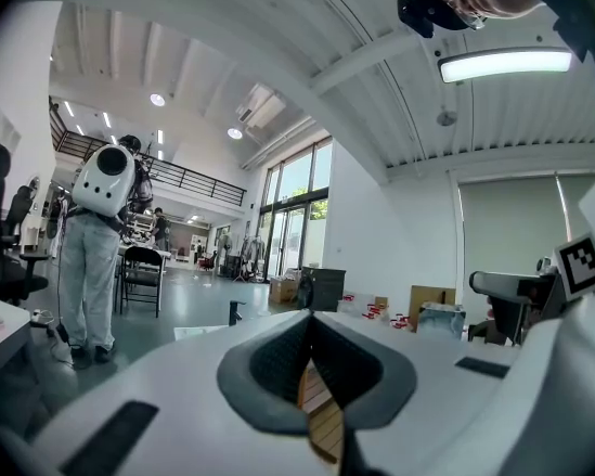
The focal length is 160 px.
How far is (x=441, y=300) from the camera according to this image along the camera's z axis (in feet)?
5.18

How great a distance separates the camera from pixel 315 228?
4023 mm

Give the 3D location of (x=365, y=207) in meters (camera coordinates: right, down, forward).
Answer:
(1.209, -0.541, 2.730)

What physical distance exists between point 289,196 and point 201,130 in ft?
14.65

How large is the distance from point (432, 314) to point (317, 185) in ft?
12.38

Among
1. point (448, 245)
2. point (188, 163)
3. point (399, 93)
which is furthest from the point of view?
point (188, 163)

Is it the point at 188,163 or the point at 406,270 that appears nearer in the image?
the point at 406,270

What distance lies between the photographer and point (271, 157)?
18.295ft

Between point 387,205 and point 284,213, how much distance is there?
319.1cm

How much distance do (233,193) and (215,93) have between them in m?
3.66

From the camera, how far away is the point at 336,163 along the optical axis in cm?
341.3

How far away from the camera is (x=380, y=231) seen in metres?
2.45

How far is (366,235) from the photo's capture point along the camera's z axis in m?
2.63

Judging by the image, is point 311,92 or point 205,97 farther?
point 205,97

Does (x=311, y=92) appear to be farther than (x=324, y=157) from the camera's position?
No

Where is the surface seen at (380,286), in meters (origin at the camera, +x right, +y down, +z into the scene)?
(1.278, 0.763, 2.291)

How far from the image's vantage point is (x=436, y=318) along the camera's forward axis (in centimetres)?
126.0

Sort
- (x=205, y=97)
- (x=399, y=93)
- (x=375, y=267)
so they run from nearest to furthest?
1. (x=399, y=93)
2. (x=375, y=267)
3. (x=205, y=97)

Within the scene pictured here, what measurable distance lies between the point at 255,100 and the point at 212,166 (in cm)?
312.4

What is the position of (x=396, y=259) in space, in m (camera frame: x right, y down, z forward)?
(1.473, 0.333, 2.200)

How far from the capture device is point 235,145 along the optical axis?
611.7cm

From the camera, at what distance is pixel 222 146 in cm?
582.4

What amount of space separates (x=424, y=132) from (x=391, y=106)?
620mm
